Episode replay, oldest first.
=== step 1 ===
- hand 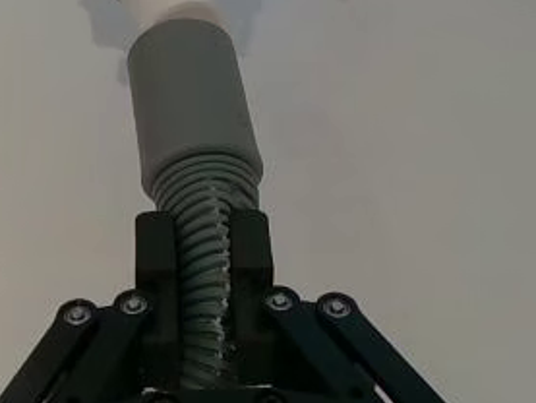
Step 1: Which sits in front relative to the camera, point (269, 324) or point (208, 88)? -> point (269, 324)
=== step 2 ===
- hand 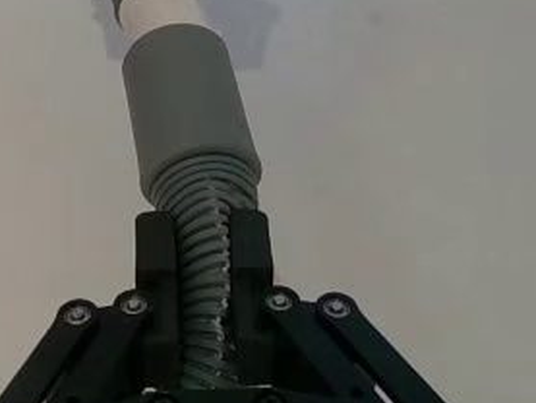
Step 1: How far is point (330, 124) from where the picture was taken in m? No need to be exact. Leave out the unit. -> 0.39
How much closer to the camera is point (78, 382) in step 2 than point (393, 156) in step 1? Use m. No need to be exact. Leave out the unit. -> 0.25
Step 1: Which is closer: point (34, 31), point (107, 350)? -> point (107, 350)
